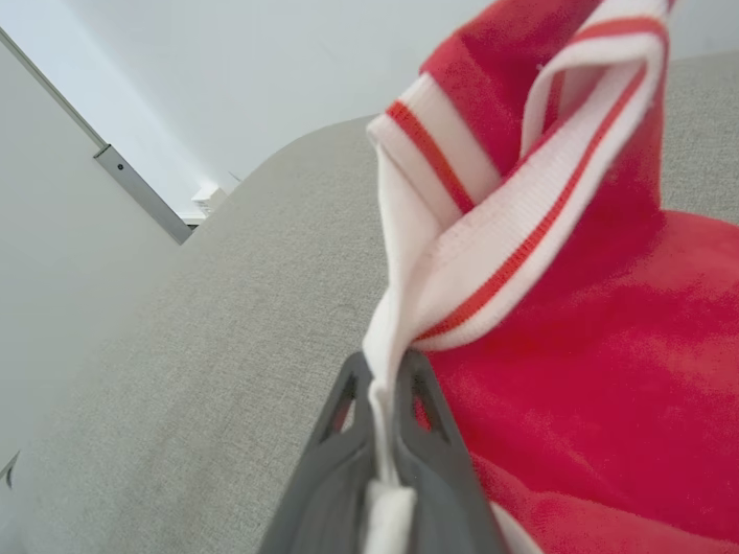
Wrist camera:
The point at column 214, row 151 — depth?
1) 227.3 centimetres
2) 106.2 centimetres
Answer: 2) 106.2 centimetres
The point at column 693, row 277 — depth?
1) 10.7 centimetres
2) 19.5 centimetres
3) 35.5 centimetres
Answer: 2) 19.5 centimetres
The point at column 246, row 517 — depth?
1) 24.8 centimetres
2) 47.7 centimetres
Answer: 1) 24.8 centimetres
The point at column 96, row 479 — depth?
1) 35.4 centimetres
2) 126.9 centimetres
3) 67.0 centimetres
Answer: 1) 35.4 centimetres
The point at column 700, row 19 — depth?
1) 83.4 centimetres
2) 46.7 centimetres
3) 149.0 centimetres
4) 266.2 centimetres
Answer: 2) 46.7 centimetres
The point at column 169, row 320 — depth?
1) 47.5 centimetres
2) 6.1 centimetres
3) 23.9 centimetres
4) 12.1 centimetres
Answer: 1) 47.5 centimetres
